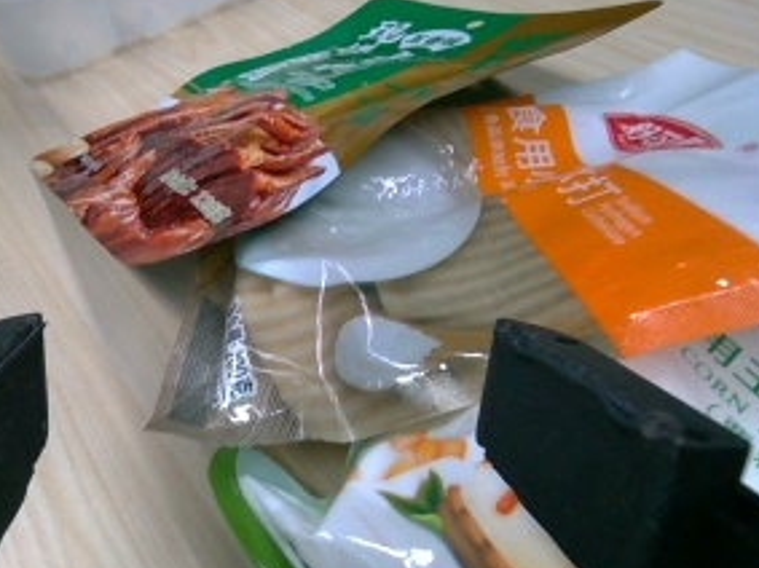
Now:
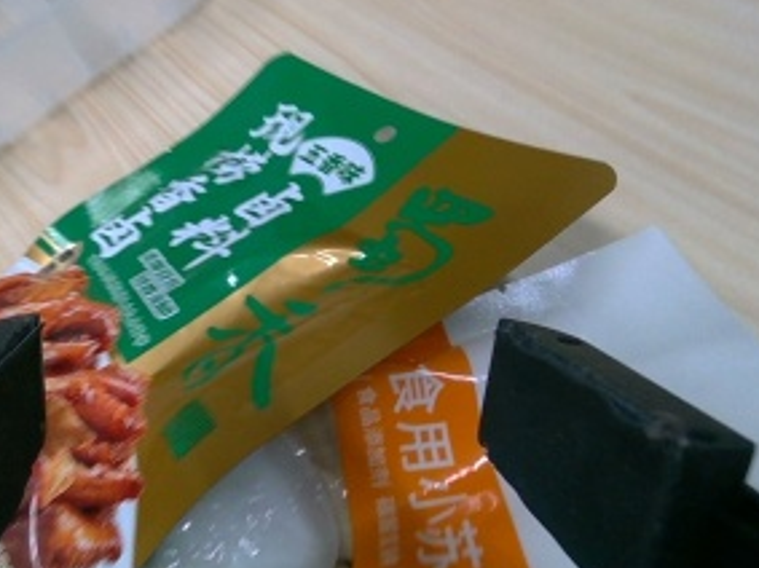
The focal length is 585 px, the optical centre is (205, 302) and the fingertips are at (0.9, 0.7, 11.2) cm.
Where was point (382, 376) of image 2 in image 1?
[502, 108]
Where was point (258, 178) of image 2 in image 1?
[372, 53]
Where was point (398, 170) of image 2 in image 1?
[489, 35]
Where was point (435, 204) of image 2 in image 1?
[526, 41]
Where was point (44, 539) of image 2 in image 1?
[248, 185]
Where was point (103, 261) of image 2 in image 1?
[253, 82]
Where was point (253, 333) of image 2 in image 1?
[394, 97]
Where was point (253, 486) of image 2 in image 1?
[408, 167]
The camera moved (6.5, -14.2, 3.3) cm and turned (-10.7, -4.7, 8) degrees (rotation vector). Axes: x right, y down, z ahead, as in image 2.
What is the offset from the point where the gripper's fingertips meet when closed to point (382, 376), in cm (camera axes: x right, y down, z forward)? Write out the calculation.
Match in image 1: (502, 108)
Lens distortion: small
Without the rotation = (502, 108) rotated by (10.7, 4.7, -8) degrees = (554, -87)
Shift in y = -87 - 376 = -463 px
Pixels from centre = -87 - 302 = -389 px
Depth = (focal length * move down - pixels from centre * move ahead) / shift = (585 * (-14.2) - (-389) * 3.3) / (-463) = (-8307 - (-1283.7)) / (-463) = -7023.3 / (-463) = 15.2 cm
Right of the camera = (x - centre x) * depth / focal length = (382 - 205) * 15.2 / 585 = 4.6 cm
Down from the camera = (y - centre y) * depth / focal length = (376 - 302) * 15.2 / 585 = 1.9 cm
From the fingertips = (right, down, depth) - fingertips = (4.6, 1.9, 15.2) - (0.9, 0.7, 11.2) = (3.7, 1.2, 4.0) cm
Between the fingers? no
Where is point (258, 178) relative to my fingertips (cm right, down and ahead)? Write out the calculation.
Match in image 1: (372, 53)
Lens distortion: small
Without the rotation = (372, 53) rotated by (10.7, 4.7, -8) degrees = (397, -127)
Shift in y = -127 - 178 = -305 px
Pixels from centre = -127 - 302 = -429 px
Depth = (focal length * move down - pixels from centre * move ahead) / shift = (585 * (-14.2) - (-429) * 3.3) / (-305) = (-8307 - (-1415.7)) / (-305) = -6891.3 / (-305) = 22.6 cm
Right of the camera = (x - centre x) * depth / focal length = (258 - 205) * 22.6 / 585 = 2.0 cm
Down from the camera = (y - centre y) * depth / focal length = (178 - 302) * 22.6 / 585 = -4.8 cm
From the fingertips = (right, down, depth) - fingertips = (2.0, -4.8, 22.6) - (0.9, 0.7, 11.2) = (1.1, -5.5, 11.4) cm
Between the fingers? no
